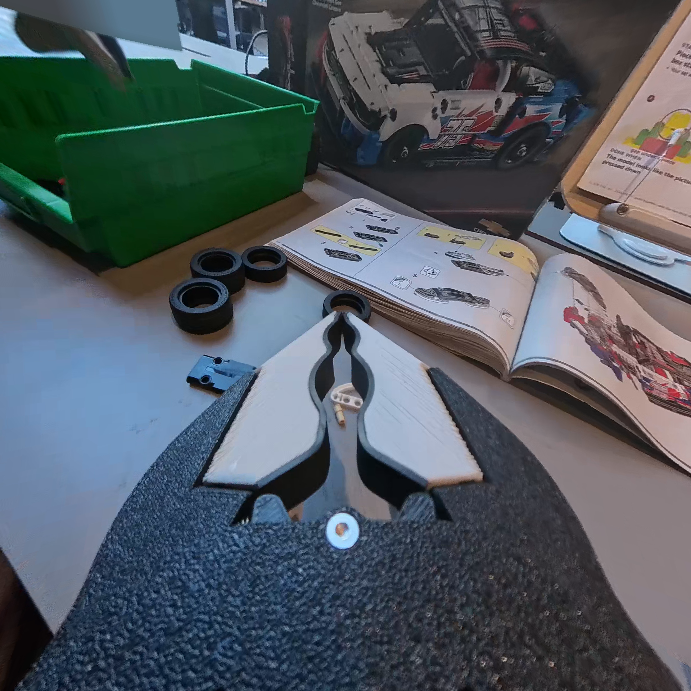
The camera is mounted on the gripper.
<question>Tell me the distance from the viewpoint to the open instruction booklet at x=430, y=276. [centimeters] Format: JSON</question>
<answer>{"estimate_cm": 27.8}</answer>
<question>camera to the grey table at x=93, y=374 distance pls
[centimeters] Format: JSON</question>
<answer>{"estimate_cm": 19.0}</answer>
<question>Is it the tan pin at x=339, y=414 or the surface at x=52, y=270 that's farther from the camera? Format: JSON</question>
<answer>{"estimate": "surface at x=52, y=270"}</answer>
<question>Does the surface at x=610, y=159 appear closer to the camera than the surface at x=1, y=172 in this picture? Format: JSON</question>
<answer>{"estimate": false}</answer>
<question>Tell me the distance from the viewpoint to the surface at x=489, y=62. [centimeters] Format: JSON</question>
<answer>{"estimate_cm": 30.6}</answer>
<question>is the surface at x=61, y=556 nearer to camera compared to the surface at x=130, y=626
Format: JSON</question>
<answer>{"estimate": false}</answer>
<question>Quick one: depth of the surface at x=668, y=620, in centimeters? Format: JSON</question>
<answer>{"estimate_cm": 15.0}</answer>
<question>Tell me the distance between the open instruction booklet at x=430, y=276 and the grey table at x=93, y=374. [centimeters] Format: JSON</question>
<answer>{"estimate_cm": 27.5}</answer>
